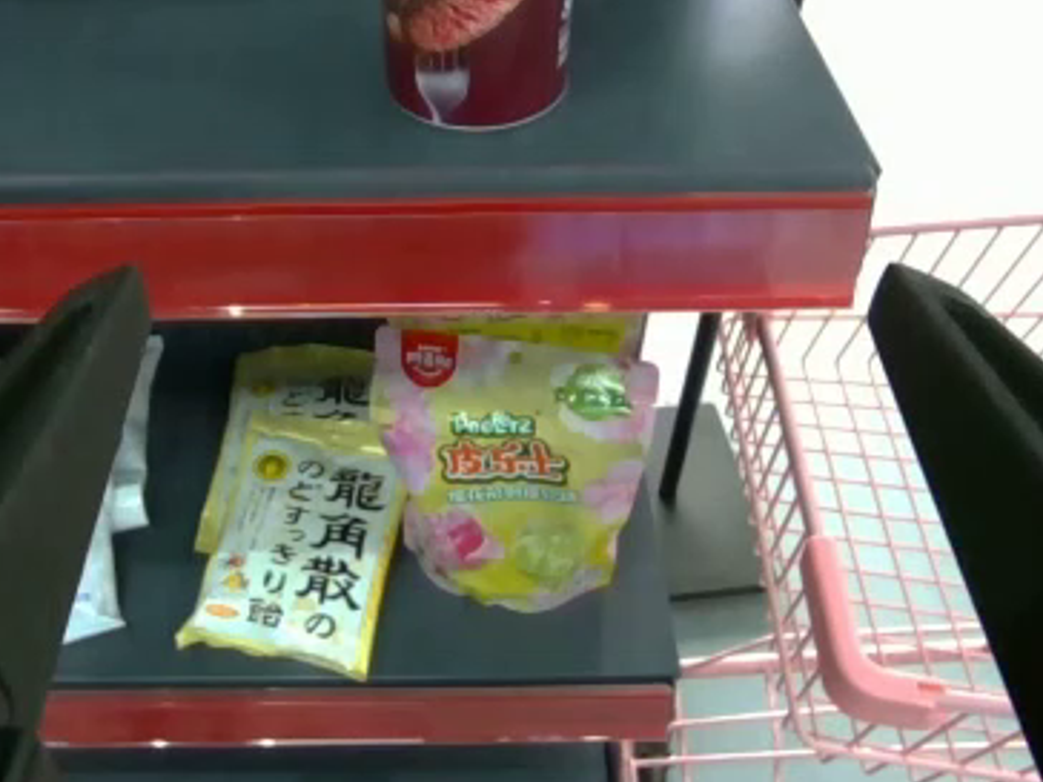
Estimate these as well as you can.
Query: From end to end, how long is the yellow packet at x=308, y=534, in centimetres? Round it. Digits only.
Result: 18
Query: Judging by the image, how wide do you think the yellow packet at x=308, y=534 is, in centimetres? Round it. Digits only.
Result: 12
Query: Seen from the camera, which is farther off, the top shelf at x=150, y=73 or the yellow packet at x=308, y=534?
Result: yellow packet
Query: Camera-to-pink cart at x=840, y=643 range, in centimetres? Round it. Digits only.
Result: 41
